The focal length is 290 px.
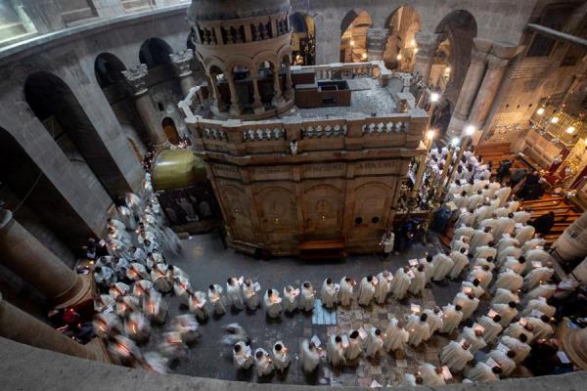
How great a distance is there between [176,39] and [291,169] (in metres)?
13.1

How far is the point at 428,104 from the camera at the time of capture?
1372 centimetres

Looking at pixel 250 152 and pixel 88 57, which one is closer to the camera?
pixel 250 152

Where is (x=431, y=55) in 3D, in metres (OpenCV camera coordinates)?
(8.26, -8.38, 17.06)

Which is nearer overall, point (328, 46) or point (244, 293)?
point (244, 293)

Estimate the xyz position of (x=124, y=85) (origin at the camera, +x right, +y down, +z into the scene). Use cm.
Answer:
(-972, -634, 1647)

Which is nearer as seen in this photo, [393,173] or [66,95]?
[393,173]

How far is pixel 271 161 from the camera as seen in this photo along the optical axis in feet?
32.9

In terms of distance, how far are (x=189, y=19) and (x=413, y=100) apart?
8.11m

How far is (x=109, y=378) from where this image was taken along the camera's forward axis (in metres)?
2.56

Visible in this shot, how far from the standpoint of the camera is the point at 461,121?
17.5 metres

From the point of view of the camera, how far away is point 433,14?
51.9 ft

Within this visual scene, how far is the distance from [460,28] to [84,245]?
25.4 meters

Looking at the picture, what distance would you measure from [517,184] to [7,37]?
2358 centimetres

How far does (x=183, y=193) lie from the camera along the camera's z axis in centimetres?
1293

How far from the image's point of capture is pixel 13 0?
11414 millimetres

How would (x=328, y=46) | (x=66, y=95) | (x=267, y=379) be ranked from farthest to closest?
(x=328, y=46) > (x=66, y=95) > (x=267, y=379)

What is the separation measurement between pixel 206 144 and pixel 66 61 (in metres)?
7.98

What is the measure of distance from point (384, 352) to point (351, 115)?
8.02 m

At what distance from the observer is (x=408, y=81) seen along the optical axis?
1141 centimetres

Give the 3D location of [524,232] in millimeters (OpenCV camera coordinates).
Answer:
(9221, 1462, 11398)

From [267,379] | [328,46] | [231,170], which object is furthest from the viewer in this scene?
[328,46]

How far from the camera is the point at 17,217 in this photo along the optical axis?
11711 mm
